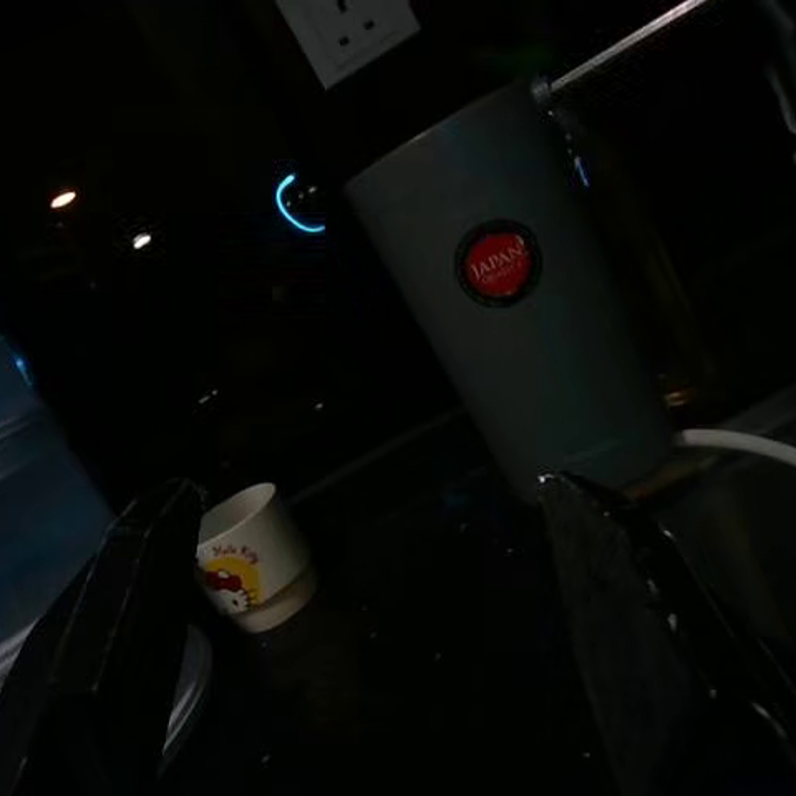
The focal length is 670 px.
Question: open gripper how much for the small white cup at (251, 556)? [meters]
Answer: 0.078 meters

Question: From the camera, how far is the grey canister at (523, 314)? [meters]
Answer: 0.387 meters

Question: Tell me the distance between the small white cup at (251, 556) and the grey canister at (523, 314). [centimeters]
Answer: 24.6 centimeters

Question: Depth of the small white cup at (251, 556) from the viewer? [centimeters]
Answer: 47.1 centimeters

